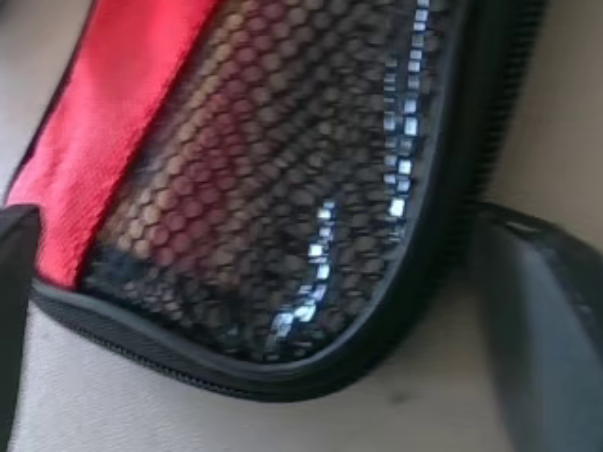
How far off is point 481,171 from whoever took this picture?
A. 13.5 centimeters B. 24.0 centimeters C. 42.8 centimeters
A
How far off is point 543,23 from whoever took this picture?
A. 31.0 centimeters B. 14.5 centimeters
B
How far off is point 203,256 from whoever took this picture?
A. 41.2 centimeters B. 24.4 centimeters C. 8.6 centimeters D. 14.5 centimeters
D
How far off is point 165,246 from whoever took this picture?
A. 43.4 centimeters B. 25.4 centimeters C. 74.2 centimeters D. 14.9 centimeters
D
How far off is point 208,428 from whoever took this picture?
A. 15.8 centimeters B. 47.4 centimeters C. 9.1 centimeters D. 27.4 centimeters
A
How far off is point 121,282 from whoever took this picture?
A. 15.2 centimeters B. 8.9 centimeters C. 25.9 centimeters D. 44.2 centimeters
A
